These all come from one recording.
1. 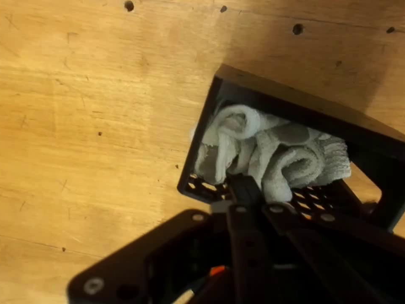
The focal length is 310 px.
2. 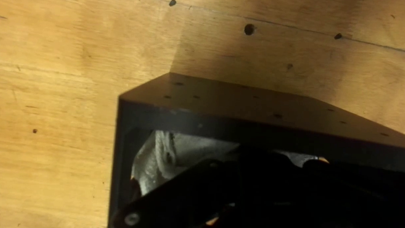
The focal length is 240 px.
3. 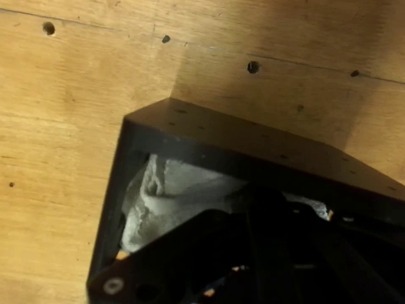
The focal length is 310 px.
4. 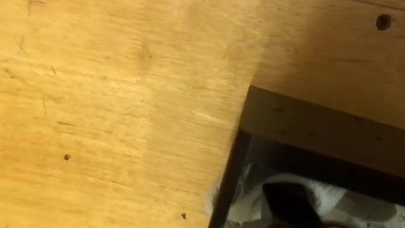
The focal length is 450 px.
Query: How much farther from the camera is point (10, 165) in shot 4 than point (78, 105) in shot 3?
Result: 7.3 cm
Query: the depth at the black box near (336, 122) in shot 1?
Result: around 18.4 cm
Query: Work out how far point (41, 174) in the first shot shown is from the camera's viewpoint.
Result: around 36.3 cm
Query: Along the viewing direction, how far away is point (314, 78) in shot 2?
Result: around 21.9 cm
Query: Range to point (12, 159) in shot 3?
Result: around 26.3 cm
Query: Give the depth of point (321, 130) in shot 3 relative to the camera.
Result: around 24.6 cm
